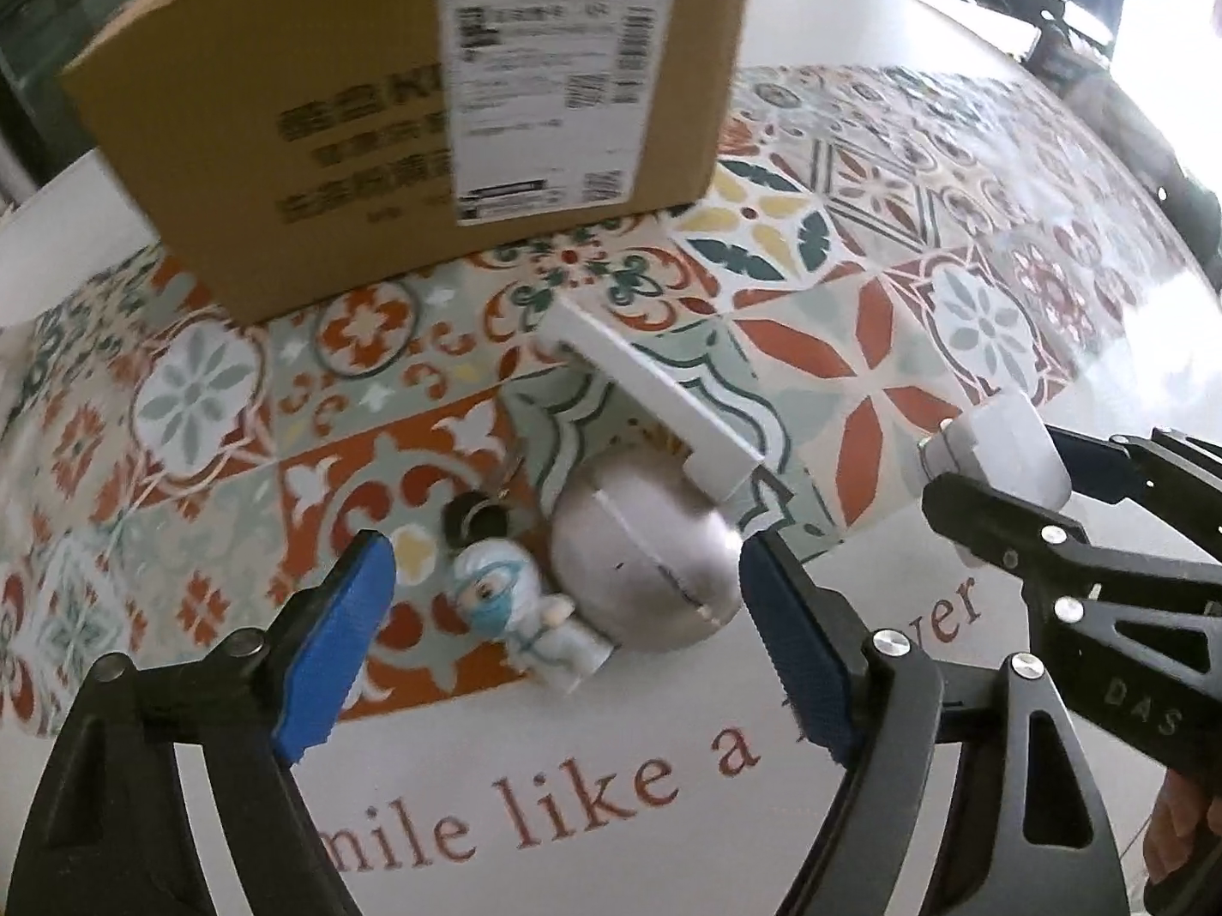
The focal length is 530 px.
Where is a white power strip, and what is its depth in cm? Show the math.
Position in the image: (659, 398)
Endpoints: (550, 305), (744, 484)
Apparent size = √((744 − 550)² + (484 − 305)²) = 264 px
Actual size ≈ 7.5 cm
Distance = focal length × actual size / apparent size = 530 × 7.5 / 264 = 15.1 cm
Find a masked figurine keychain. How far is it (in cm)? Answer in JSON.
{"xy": [526, 607], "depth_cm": 13.6}
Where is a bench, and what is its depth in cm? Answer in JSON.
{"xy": [486, 846], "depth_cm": 12.0}
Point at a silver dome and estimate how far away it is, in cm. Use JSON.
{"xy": [647, 568], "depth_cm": 13.4}
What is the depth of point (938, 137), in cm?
27.8
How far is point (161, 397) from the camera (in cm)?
20.1
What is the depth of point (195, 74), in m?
0.107
